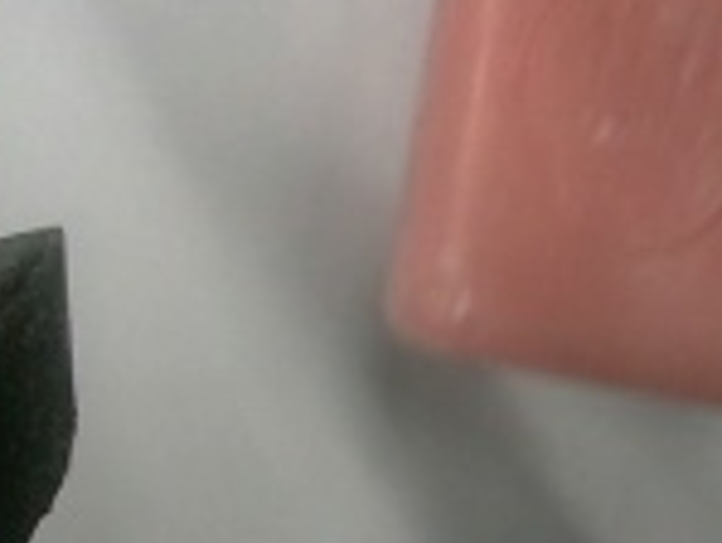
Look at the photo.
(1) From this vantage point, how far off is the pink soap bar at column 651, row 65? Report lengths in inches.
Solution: I'd say 5.0 in.
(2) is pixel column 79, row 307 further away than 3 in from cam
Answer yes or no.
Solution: Yes
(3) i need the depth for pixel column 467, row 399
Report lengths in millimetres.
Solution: It's 161 mm away.
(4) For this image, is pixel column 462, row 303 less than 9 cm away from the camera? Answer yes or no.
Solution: No
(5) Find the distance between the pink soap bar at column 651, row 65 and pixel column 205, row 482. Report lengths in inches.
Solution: Around 3.5 in, point to point.
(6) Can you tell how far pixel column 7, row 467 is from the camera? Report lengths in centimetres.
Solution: About 8.3 cm from the camera.
